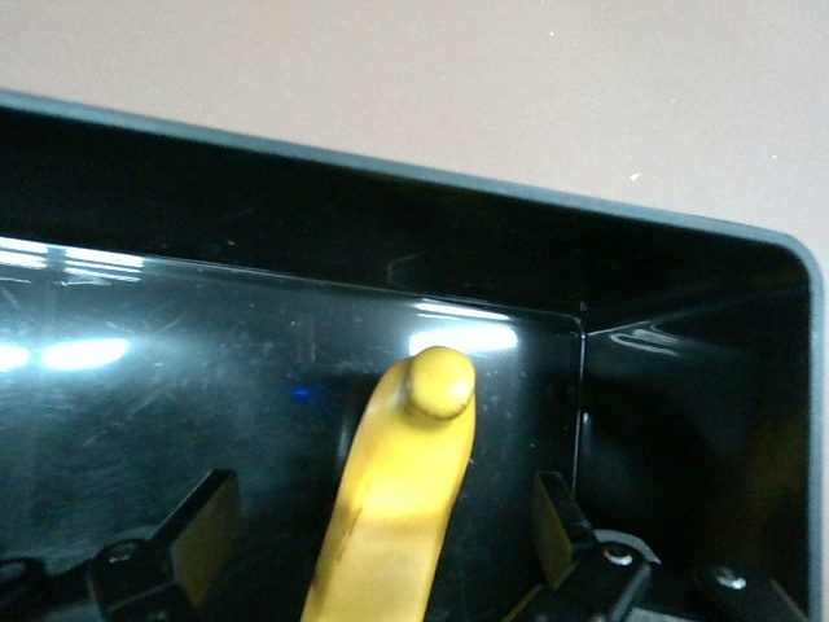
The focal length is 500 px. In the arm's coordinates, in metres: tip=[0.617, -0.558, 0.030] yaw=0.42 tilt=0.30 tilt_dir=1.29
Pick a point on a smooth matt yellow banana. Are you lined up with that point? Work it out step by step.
Smooth matt yellow banana: at (395, 499)
Going straight down, the gripper lands at: (387, 506)
Error right in the image ≈ 0.001 m
Error up in the image ≈ 0.005 m
Image right, in the arm's axes = (cos(yaw), sin(yaw)) = (cos(0.42), sin(0.42)) = (0.913, 0.408)
Image up, in the arm's axes = (-sin(yaw), cos(yaw)) = (-0.408, 0.913)
Move = error right × image right + error up × image up = 0.001 × (0.913, 0.408) + 0.005 × (-0.408, 0.913) = (-0.001, 0.005) m
New position = tip + move = (0.617, -0.558) + (-0.001, 0.005) = (0.616, -0.553) m
Length of the move = √((-0.001)² + 0.005²) = 0.005 m
Lined up (within 0.02 m)? 0.005 < 0.02, so yes
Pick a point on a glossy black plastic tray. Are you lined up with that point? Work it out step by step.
Glossy black plastic tray: at (674, 376)
Going straight down, the gripper lands at: (387, 506)
Error right in the image ≈ 0.095 m
Error up in the image ≈ 0.040 m
Image right, in the arm's axes = (cos(yaw), sin(yaw)) = (cos(0.42), sin(0.42)) = (0.913, 0.408)
Image up, in the arm's axes = (-sin(yaw), cos(yaw)) = (-0.408, 0.913)
Move = error right × image right + error up × image up = 0.095 × (0.913, 0.408) + 0.040 × (-0.408, 0.913) = (0.070, 0.075) m
New position = tip + move = (0.617, -0.558) + (0.070, 0.075) = (0.687, -0.483) m
Length of the move = √(0.070² + 0.075²) = 0.103 m
Lined up (within 0.02 m)? 0.103 ≥ 0.02, so no
